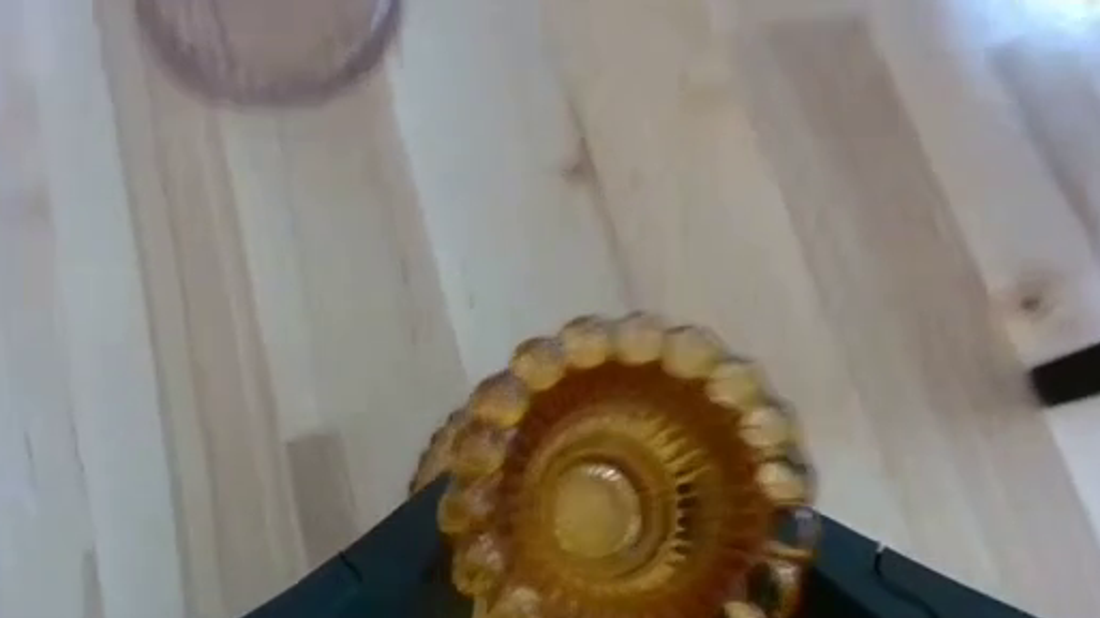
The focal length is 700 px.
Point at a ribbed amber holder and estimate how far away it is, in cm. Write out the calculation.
Position in the image: (631, 522)
Endpoints: (453, 565), (798, 448)
Span in pixels = √((798 - 453)² + (565 - 448)²) = 364 px
Physical span ≈ 4.0 cm
Distance = focal length × physical span / span in pixels = 700 × 4.0 / 364 = 7.7 cm
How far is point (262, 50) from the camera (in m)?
0.181
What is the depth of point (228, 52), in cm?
18.0
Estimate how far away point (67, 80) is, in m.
0.176
